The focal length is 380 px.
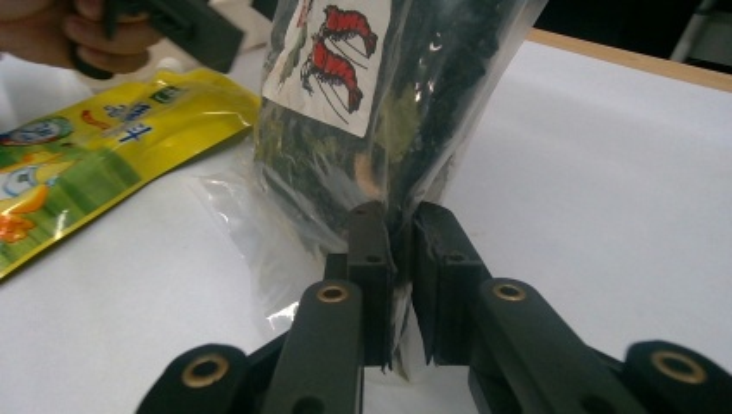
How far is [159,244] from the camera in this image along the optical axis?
7.59 inches

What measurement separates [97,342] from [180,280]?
39 mm

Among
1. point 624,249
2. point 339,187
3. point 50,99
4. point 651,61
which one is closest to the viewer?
point 339,187

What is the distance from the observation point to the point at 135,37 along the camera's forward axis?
8.82 inches

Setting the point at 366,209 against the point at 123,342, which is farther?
the point at 123,342

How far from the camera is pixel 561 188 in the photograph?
21.2cm

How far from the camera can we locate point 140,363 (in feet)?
0.48

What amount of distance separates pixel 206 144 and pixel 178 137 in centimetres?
1.6

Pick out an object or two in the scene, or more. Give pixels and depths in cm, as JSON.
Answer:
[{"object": "bag", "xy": [380, 111], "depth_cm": 9.2}]

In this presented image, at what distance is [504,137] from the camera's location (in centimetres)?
25.2

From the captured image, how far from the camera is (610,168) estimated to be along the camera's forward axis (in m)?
0.22

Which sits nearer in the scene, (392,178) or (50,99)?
(392,178)

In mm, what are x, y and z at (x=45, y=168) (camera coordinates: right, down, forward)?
(-182, -22, 212)

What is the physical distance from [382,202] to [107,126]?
256 millimetres

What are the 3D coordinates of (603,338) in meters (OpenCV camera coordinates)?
(0.094, 0.053, 0.148)

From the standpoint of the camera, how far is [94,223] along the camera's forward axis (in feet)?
0.68

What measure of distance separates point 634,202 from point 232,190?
0.23 meters

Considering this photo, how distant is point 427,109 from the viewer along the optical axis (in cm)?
8.3
